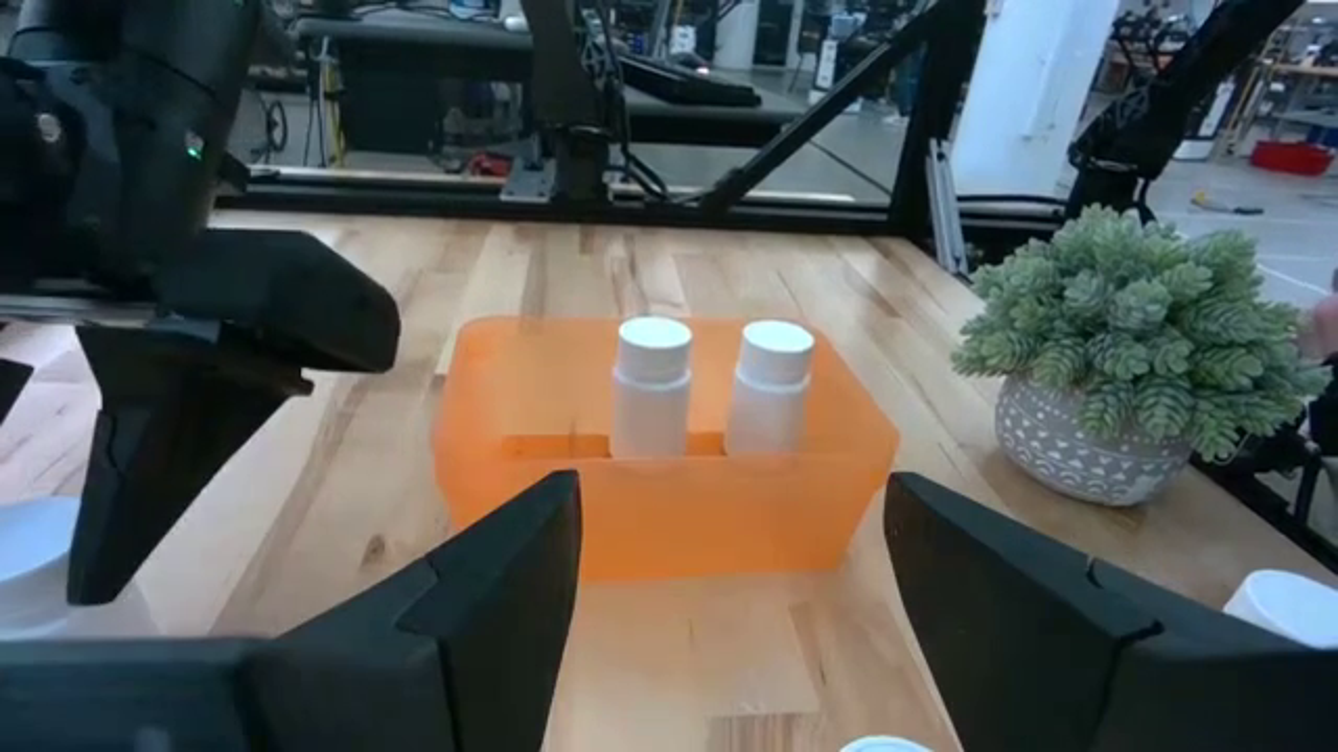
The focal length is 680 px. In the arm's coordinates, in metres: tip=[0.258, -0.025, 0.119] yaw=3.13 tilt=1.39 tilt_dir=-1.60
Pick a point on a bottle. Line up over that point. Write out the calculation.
Bottle: pixel (653, 372)
Where the gripper would land: below the picture
Gap right in the picture ≈ -0.013 m
Gap up in the picture ≈ 0.185 m
Picture right, in the arm's axes = (cos(yaw), sin(yaw)) = (cos(3.13), sin(3.13)) = (-1.000, 0.012)
Picture up, in the arm's axes = (-sin(yaw), cos(yaw)) = (-0.012, -1.000)
Move = gap right × picture right + gap up × picture up = -0.013 × (-1.000, 0.012) + 0.185 × (-0.012, -1.000) = (0.011, -0.185) m
Goal = tip + move = (0.258, -0.025) + (0.011, -0.185) = (0.269, -0.210) m
Distance to move = √(0.011² + (-0.185)²) = 0.185 m
Lined up to begin with (within 0.02 m)? 0.185 ≥ 0.02, so no
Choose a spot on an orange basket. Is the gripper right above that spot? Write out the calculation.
Orange basket: pixel (703, 512)
Where the gripper would land: below the picture
Gap right in the picture ≈ 0.011 m
Gap up in the picture ≈ 0.122 m
Picture right, in the arm's axes = (cos(yaw), sin(yaw)) = (cos(3.13), sin(3.13)) = (-1.000, 0.012)
Picture up, in the arm's axes = (-sin(yaw), cos(yaw)) = (-0.012, -1.000)
Move = gap right × picture right + gap up × picture up = 0.011 × (-1.000, 0.012) + 0.122 × (-0.012, -1.000) = (-0.012, -0.122) m
Goal = tip + move = (0.258, -0.025) + (-0.012, -0.122) = (0.246, -0.147) m
Distance to move = √((-0.012)² + (-0.122)²) = 0.123 m
Lined up (within 0.02 m)? 0.123 ≥ 0.02, so no
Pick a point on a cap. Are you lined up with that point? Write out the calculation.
Cap: pixel (778, 341)
Where the gripper would land: below the picture
Gap right in the picture ≈ 0.046 m
Gap up in the picture ≈ 0.204 m
Picture right, in the arm's axes = (cos(yaw), sin(yaw)) = (cos(3.13), sin(3.13)) = (-1.000, 0.012)
Picture up, in the arm's axes = (-sin(yaw), cos(yaw)) = (-0.012, -1.000)
Move = gap right × picture right + gap up × picture up = 0.046 × (-1.000, 0.012) + 0.204 × (-0.012, -1.000) = (-0.048, -0.203) m
Goal = tip + move = (0.258, -0.025) + (-0.048, -0.203) = (0.210, -0.228) m
Distance to move = √((-0.048)² + (-0.203)²) = 0.209 m
Lined up (within 0.02 m)? 0.209 ≥ 0.02, so no
